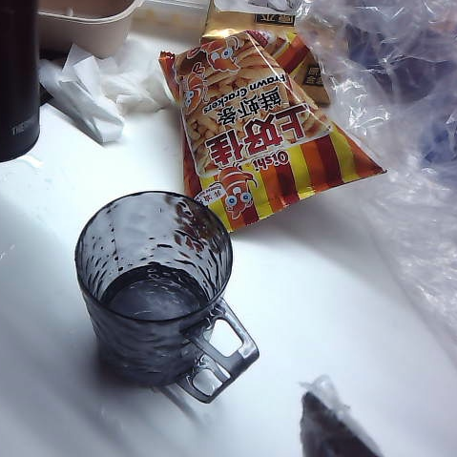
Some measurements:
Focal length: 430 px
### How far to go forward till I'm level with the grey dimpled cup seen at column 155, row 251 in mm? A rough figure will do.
163

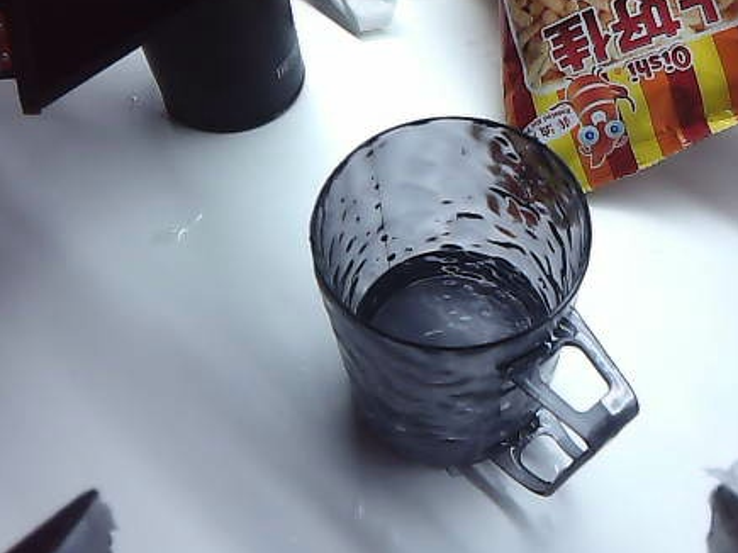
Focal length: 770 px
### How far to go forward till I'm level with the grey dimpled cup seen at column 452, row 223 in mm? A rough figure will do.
164

